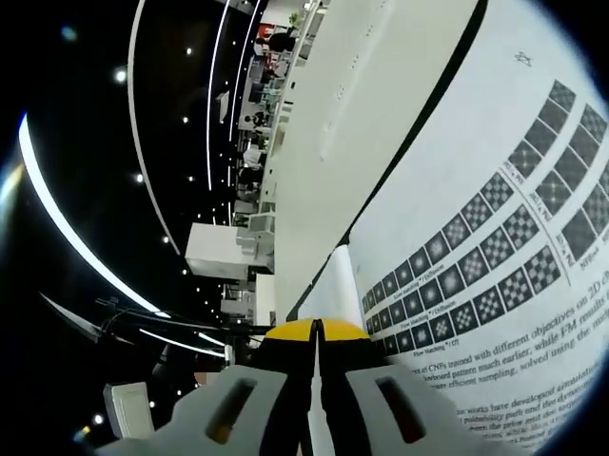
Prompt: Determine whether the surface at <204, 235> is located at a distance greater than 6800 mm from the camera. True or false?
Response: False.

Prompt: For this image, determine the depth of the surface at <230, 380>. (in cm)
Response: About 4.9 cm from the camera.

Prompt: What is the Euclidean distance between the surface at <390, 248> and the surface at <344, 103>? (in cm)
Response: roughly 16.9 cm

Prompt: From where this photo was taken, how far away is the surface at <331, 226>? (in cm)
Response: 18.3 cm.

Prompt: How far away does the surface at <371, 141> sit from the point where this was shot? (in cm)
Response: Roughly 12.4 cm.

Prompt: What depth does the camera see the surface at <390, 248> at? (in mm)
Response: I'd estimate 79 mm.

